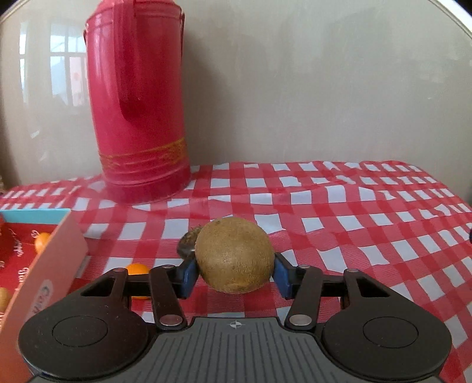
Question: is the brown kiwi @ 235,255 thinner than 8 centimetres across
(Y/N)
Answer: Y

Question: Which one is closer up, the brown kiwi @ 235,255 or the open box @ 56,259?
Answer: the brown kiwi

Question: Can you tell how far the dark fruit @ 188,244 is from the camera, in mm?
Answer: approx. 201 millimetres

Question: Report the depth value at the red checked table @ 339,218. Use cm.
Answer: approx. 26.7 centimetres

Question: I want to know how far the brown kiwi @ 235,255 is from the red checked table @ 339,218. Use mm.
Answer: approx. 203 millimetres

